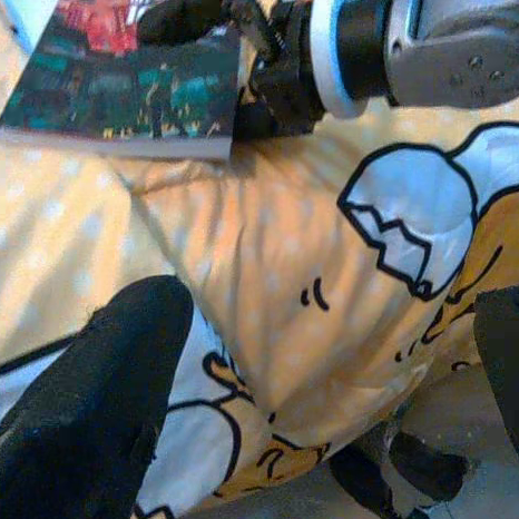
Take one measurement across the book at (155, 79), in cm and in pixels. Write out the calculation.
Actual size ~ 14.0 cm
Edges: (27, 64), (238, 90)
Size in the image = sqrt((238 - 27)**2 + (90 - 64)**2) = 213 px
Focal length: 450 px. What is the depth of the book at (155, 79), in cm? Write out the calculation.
Depth = focal length * actual size / size in the image = 450 * 14.0 / 213 = 29.6 cm
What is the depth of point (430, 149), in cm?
32.7
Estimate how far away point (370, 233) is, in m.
0.31
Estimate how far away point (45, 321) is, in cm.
23.0
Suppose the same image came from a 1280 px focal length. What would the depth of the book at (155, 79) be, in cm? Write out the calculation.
Depth = focal length * actual size / size in the image = 1280 * 14.0 / 213 = 84.1 cm
